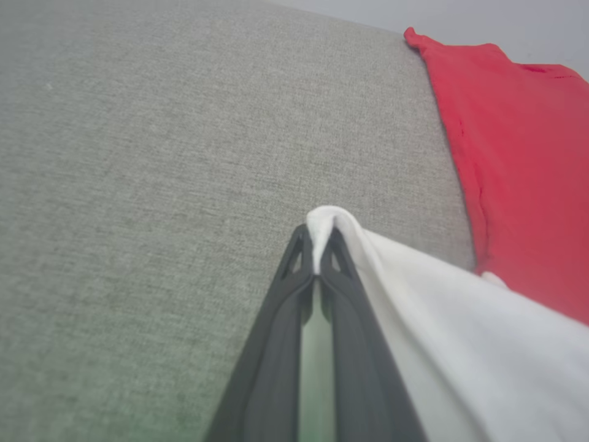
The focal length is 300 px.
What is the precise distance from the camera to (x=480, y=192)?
14.5 centimetres

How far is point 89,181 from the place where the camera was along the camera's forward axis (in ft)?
0.43

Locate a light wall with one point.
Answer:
(550, 31)

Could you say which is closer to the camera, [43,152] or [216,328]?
[216,328]

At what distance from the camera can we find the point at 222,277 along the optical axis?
114mm

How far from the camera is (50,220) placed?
0.12 m

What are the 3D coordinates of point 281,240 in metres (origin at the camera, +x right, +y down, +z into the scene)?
(-0.005, 0.008, 0.123)

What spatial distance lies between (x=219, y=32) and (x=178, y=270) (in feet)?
0.65

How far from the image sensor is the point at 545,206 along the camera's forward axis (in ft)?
0.48

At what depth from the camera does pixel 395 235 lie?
0.13m

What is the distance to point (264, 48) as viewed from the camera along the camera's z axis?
21.9cm

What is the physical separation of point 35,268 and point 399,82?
0.748 feet

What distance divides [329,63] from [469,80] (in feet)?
0.38

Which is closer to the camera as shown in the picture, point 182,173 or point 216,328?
point 216,328

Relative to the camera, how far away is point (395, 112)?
0.604 feet

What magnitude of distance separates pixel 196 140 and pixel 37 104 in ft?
0.28

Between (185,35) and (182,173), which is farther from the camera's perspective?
(185,35)

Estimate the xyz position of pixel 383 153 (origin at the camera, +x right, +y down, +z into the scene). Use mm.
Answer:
(48, -37, 158)
